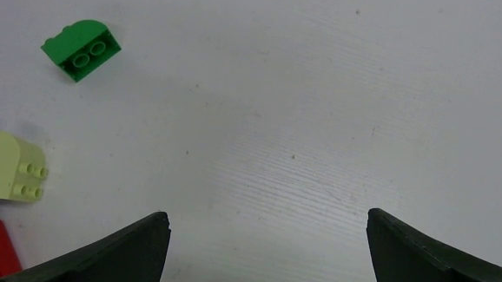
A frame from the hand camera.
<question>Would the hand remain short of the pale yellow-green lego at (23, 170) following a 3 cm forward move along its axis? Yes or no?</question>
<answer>Yes</answer>
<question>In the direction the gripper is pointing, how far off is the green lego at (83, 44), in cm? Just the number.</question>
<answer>15.9</answer>
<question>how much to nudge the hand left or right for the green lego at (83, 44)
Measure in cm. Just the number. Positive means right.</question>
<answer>-14.2</answer>
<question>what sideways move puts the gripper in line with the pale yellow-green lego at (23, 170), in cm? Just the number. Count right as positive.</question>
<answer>-17.5</answer>
